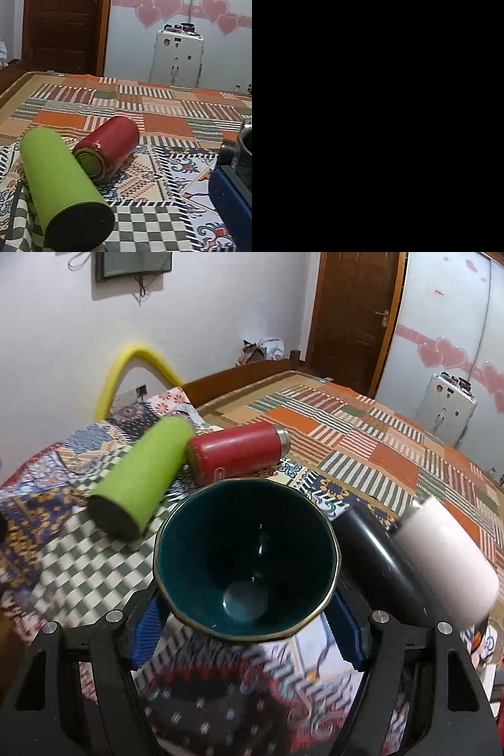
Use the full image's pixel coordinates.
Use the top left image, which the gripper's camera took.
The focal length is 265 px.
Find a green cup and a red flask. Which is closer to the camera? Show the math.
Green cup: at (62, 193), depth ≈ 21.4 cm
Red flask: at (108, 141), depth ≈ 33.3 cm
Comparison: 21.4 < 33.3
Closer: green cup
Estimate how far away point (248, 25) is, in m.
2.100
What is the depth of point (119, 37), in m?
2.249
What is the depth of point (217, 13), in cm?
210.1
